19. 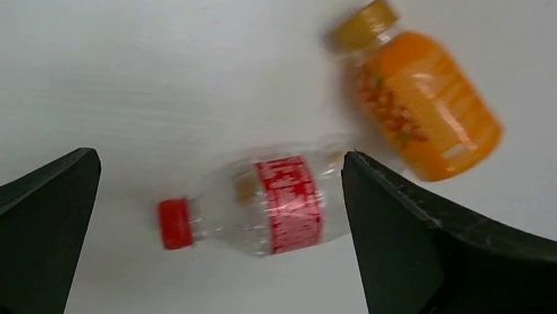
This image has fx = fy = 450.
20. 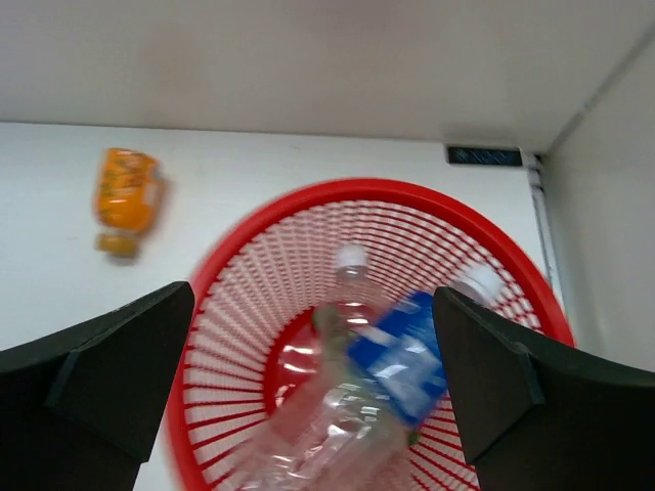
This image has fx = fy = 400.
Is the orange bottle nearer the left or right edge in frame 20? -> left
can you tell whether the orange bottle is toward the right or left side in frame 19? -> right
